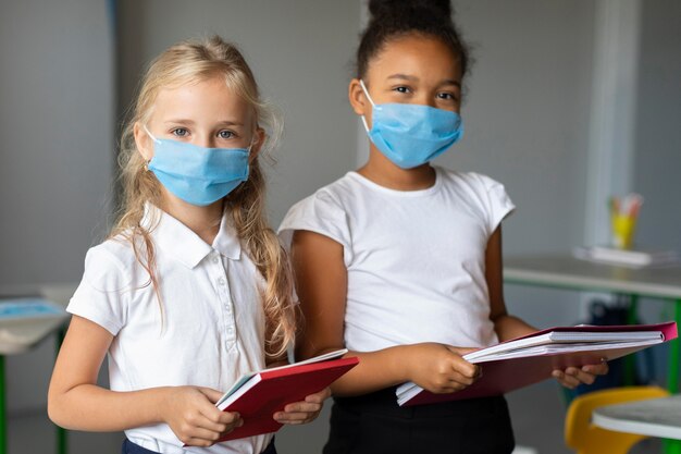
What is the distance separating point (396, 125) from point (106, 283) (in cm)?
60

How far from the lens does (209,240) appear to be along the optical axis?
1.41m

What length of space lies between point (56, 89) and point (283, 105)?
0.86m

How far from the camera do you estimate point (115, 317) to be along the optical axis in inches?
50.3

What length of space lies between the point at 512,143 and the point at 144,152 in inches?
156

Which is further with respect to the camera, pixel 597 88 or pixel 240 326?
pixel 597 88

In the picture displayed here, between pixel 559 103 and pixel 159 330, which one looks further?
pixel 559 103

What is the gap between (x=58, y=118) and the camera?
366 centimetres

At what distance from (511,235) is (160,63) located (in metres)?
4.08

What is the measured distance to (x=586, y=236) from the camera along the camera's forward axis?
18.9ft

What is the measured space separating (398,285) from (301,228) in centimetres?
19

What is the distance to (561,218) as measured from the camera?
18.3ft

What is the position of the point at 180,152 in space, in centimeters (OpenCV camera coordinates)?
(-22, -10, 134)

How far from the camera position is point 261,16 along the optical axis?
12.6 feet

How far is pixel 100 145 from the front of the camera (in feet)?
12.2

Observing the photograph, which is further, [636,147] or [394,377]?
[636,147]

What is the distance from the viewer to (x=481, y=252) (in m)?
1.72

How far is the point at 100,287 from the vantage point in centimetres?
126

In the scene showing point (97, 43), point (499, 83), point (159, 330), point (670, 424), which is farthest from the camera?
point (499, 83)

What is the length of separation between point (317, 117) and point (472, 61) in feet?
7.02

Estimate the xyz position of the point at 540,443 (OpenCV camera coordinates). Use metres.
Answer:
(0.76, 0.83, 3.73)

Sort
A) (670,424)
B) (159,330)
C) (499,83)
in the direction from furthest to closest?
(499,83), (670,424), (159,330)

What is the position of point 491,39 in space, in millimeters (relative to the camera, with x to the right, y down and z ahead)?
(776, -963, 5008)
